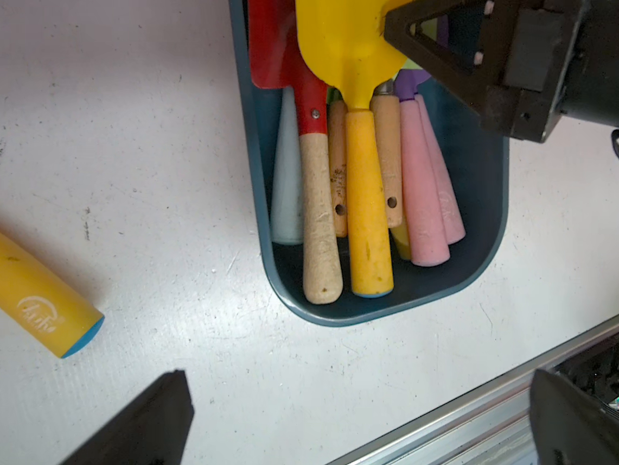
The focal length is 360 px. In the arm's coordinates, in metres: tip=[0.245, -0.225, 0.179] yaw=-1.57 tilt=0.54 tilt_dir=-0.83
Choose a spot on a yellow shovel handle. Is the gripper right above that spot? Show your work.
Yellow shovel handle: pixel (2, 269)
Where the gripper would land: (277, 272)
Error right in the image ≈ -0.125 m
Error up in the image ≈ 0.004 m
Image right, in the arm's axes = (cos(yaw), sin(yaw)) = (cos(-1.57), sin(-1.57)) = (0.001, -1.000)
Image up, in the arm's axes = (-sin(yaw), cos(yaw)) = (1.000, 0.001)
Move = error right × image right + error up × image up = -0.125 × (0.001, -1.000) + 0.004 × (1.000, 0.001) = (0.004, 0.125) m
New position = tip + move = (0.245, -0.225) + (0.004, 0.125) = (0.249, -0.100) m
Length of the move = √(0.004² + 0.125²) = 0.125 m
Lined up (within 0.02 m)? 0.125 ≥ 0.02, so no
